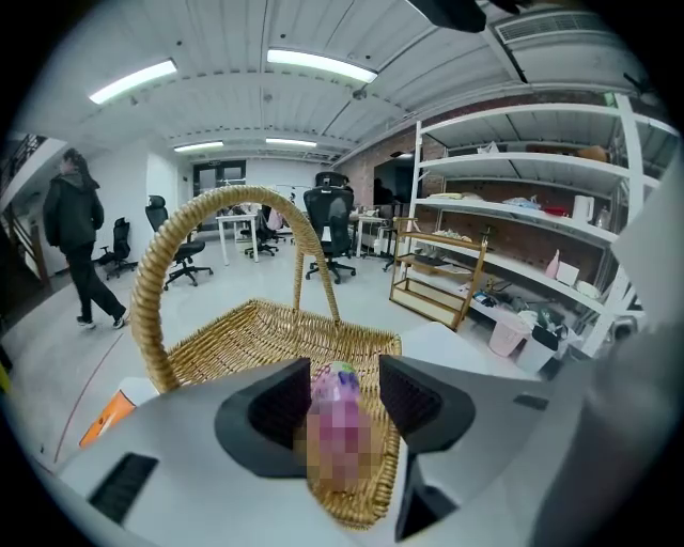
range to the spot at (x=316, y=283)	72 in
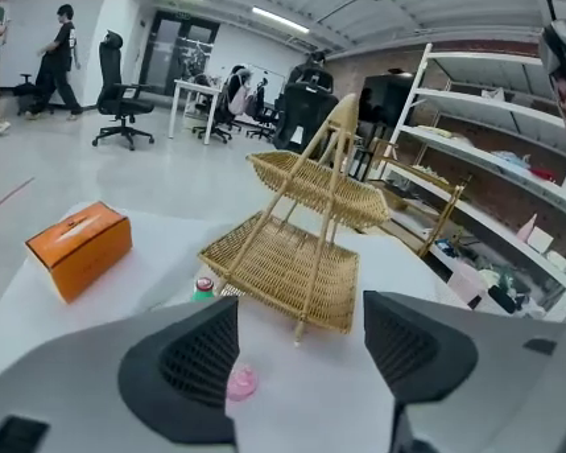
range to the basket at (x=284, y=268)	15 in
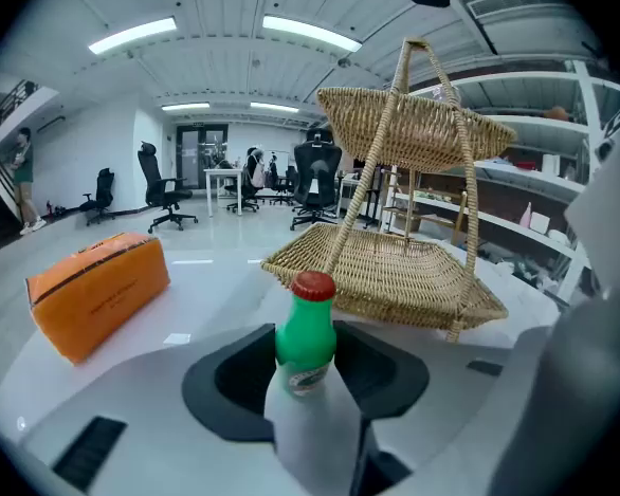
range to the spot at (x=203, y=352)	4 in
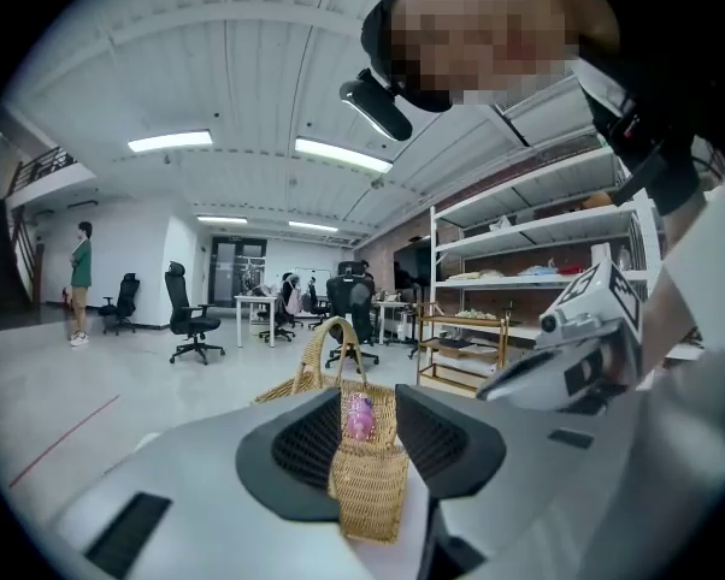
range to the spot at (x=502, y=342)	39 in
